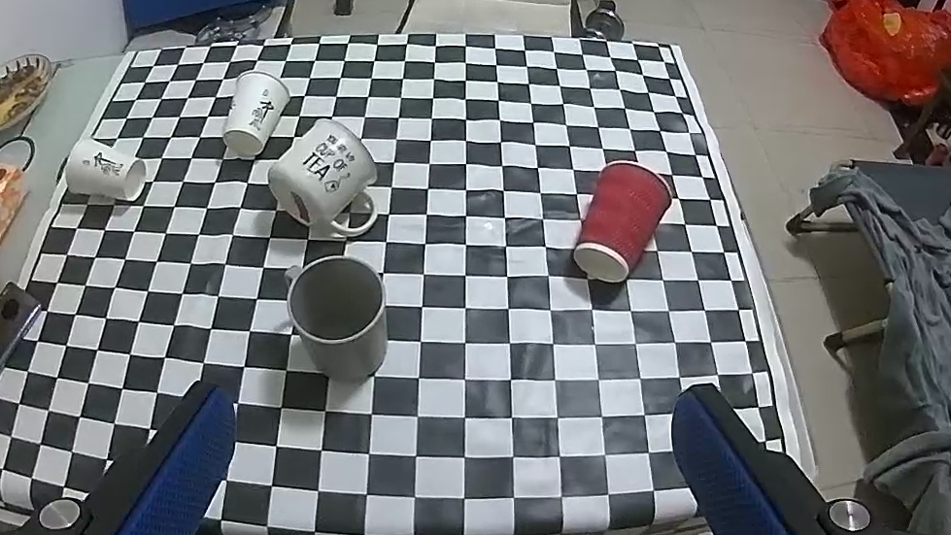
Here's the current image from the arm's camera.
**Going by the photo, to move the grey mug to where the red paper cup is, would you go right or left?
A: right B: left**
A

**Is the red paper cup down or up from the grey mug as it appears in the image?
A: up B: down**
A

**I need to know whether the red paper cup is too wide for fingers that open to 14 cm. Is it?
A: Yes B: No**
B

